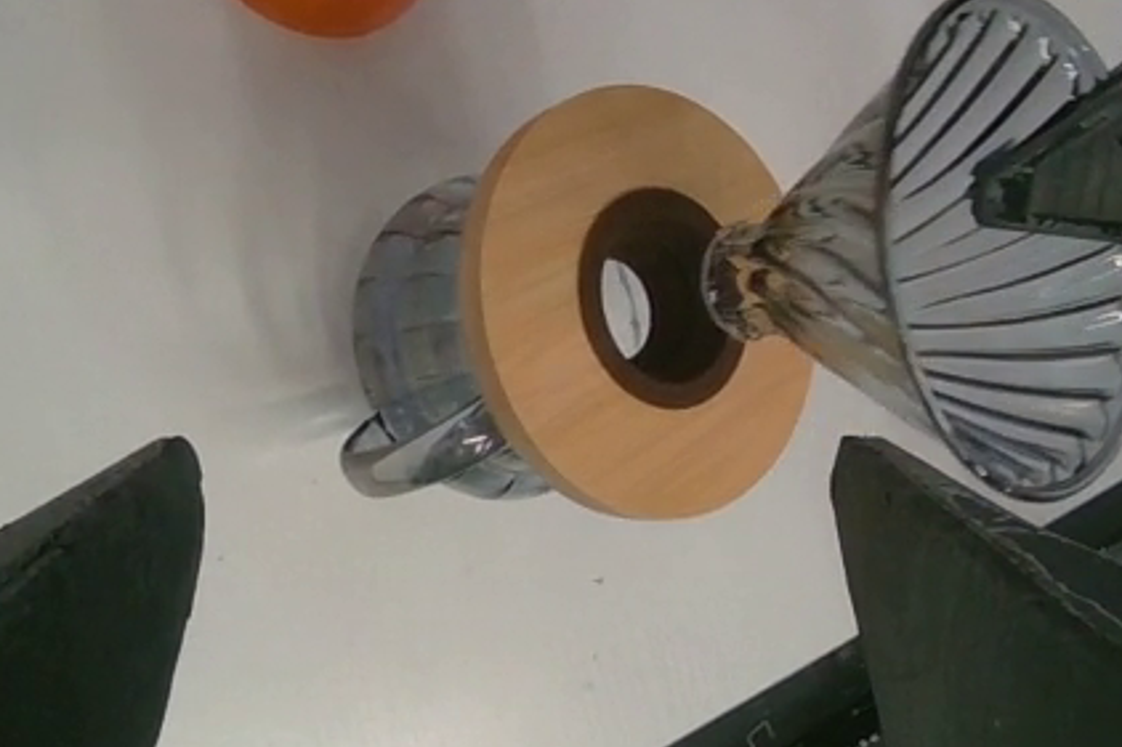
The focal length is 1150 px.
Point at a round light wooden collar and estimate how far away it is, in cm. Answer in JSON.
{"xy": [652, 434], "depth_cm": 30.7}
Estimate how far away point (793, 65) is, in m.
0.523
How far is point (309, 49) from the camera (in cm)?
38.3
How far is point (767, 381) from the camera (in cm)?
33.3
